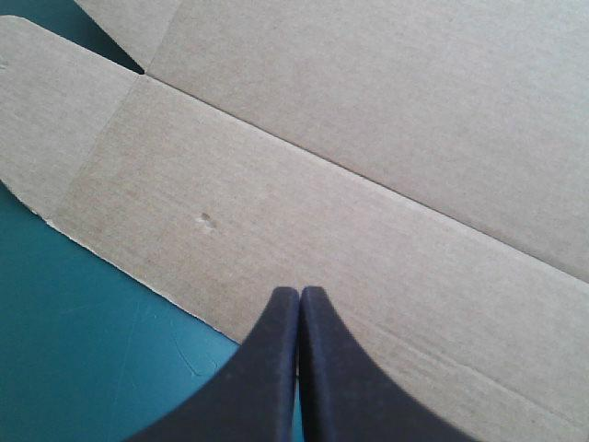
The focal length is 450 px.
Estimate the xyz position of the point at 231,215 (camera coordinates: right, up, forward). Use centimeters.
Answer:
(-3.3, -0.8, 24.1)

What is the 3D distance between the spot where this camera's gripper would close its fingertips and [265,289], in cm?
10.9

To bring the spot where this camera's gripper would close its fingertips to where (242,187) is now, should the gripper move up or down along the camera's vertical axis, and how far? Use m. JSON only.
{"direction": "up", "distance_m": 0.039}

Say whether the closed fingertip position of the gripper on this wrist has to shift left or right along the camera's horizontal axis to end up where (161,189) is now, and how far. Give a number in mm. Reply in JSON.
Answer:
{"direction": "left", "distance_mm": 73}

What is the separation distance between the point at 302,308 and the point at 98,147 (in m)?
0.196

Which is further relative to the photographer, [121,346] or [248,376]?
[121,346]

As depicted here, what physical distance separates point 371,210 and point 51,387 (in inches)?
6.99

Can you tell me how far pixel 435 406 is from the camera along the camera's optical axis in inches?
8.14

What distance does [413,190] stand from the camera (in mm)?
242

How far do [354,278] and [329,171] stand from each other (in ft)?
0.194

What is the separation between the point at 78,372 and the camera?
220 mm

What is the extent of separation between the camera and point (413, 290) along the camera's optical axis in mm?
225

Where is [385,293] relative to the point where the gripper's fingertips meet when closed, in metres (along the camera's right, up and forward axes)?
(0.044, -0.014, 0.103)

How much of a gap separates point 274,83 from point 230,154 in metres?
0.049

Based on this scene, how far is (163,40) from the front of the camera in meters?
0.274

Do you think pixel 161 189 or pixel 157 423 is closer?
pixel 157 423

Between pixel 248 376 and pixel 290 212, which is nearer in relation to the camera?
pixel 248 376

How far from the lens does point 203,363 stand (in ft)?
0.729

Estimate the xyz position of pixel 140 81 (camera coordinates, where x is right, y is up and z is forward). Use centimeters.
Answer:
(-8.9, 6.9, 26.6)

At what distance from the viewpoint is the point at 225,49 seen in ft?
0.885

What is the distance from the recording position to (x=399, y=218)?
0.778ft

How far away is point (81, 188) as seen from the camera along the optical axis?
0.251 m

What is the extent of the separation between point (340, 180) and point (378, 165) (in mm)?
22

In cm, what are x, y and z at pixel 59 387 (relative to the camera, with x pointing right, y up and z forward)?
(-11.1, -8.9, 21.7)

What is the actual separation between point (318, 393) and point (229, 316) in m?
0.163
